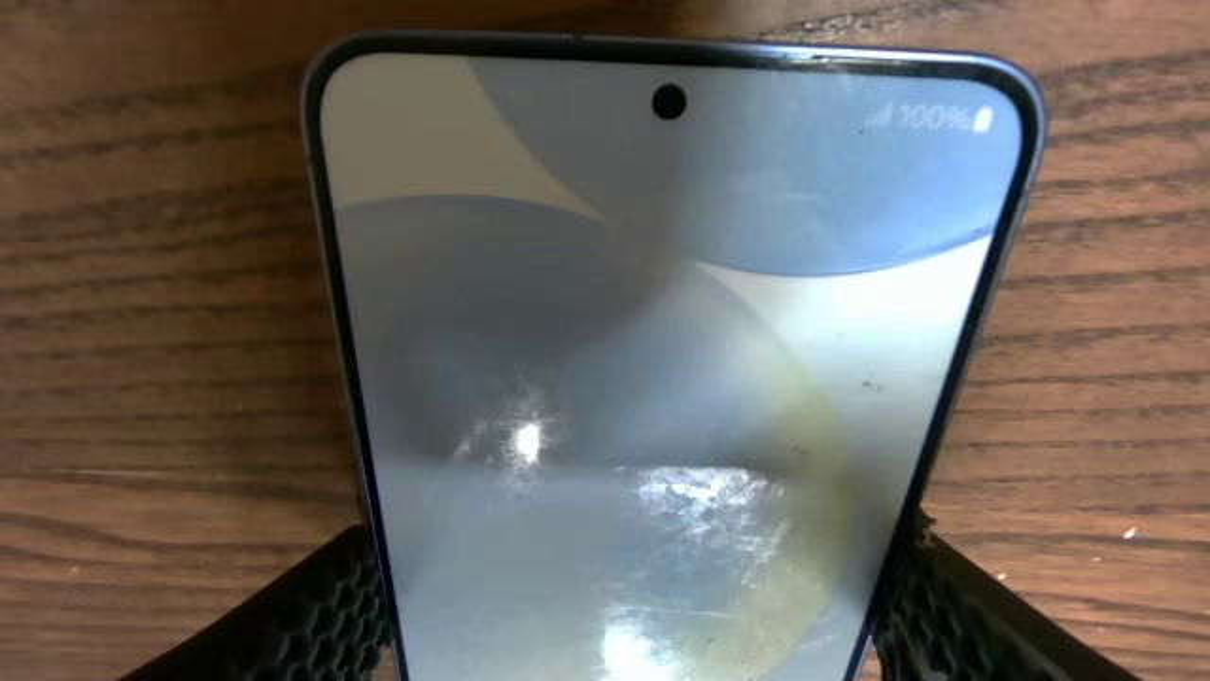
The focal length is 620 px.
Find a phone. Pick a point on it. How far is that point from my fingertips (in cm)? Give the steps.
Where the fingertips would meet: at (600, 559), depth ≈ 9.5 cm
Phone: at (666, 235), depth ≈ 6.5 cm
Ahead = object depth - fingertip depth = 6.5 - 9.5 = -3.0 cm
Right of the fingertips ≈ 0.7 cm
Down from the fingertips ≈ -4.5 cm
Total distance = √(ahead² + right² + down²) = √((-3.0)² + 0.7² + (-4.5)²) = 5.5 cm
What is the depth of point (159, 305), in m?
0.081
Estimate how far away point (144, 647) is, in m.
0.113
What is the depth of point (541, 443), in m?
0.078
